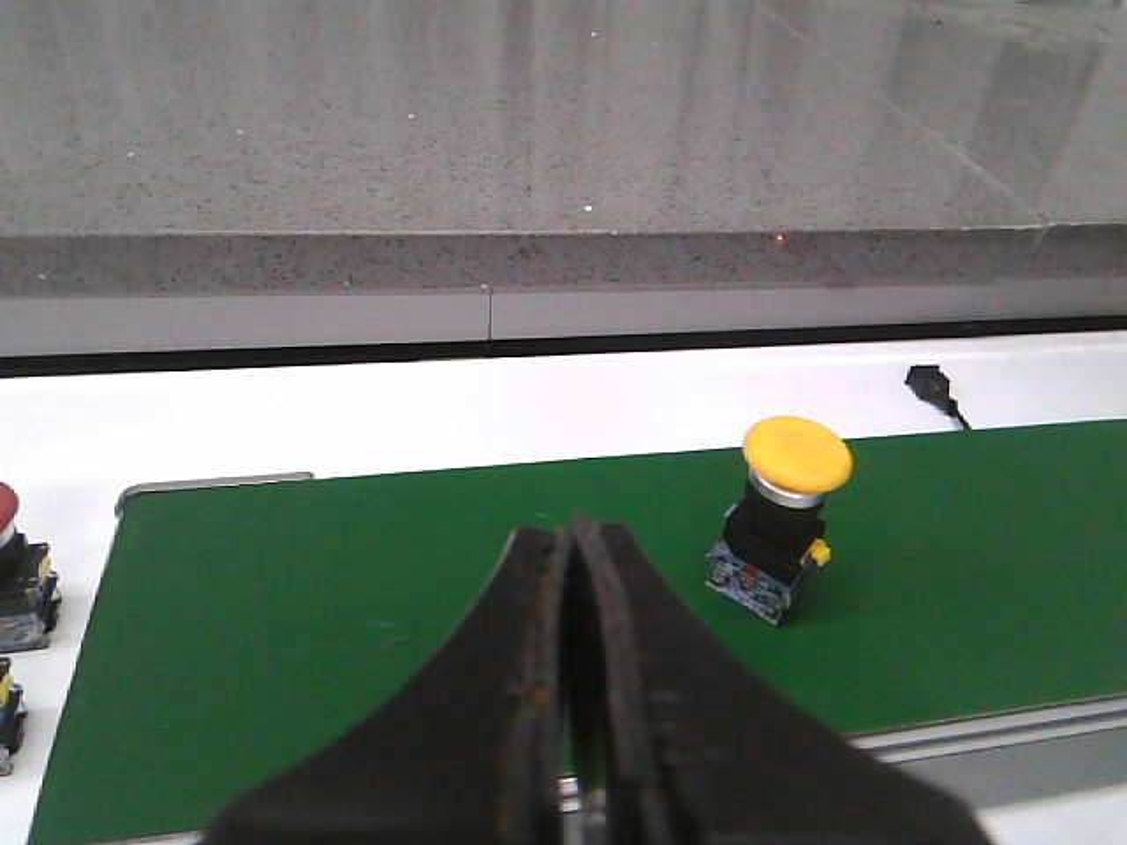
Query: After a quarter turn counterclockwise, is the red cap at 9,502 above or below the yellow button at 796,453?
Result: Below
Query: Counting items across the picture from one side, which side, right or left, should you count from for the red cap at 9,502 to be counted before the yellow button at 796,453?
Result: Left
